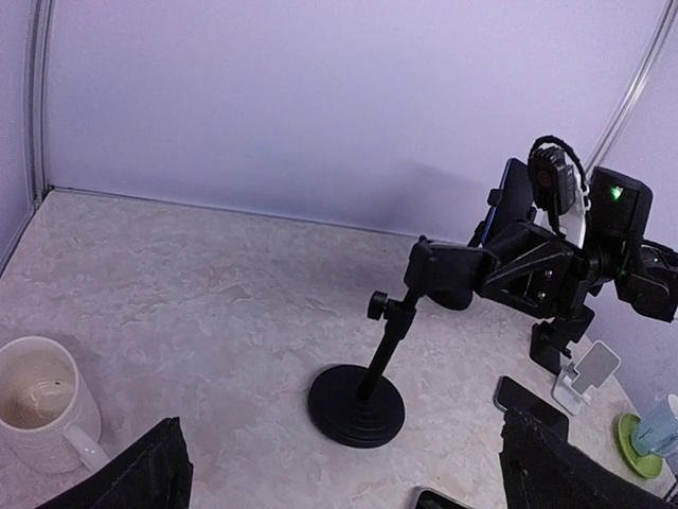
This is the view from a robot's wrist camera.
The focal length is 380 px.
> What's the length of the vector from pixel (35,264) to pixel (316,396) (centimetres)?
About 40.5 cm
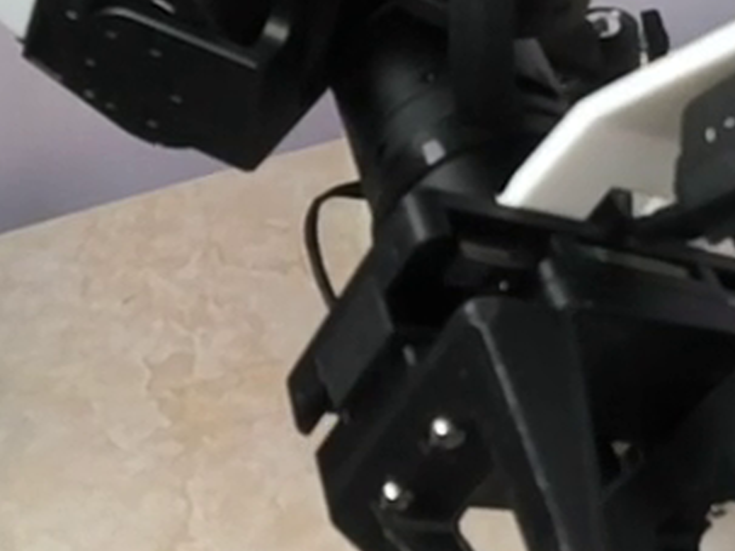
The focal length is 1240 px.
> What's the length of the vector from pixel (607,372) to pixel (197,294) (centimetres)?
About 48.4 cm
